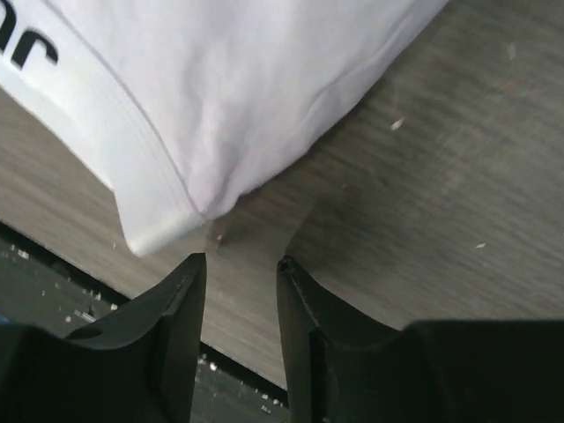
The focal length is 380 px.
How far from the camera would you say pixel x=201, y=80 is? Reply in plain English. That's 12.1 centimeters.
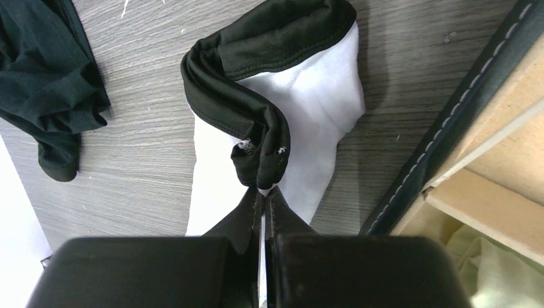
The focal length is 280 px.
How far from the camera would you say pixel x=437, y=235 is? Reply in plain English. That's 13.9 centimeters.
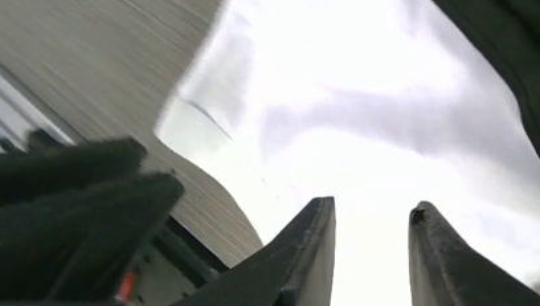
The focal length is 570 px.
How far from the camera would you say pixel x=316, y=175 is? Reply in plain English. That's 26.6 centimeters.
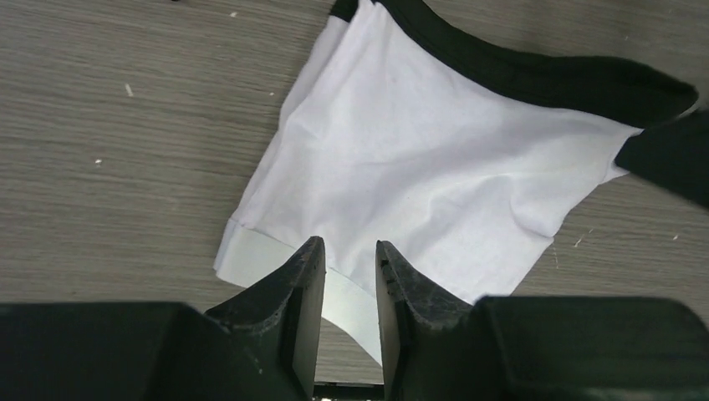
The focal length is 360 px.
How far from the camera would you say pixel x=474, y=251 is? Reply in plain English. That's 21.6 centimeters.
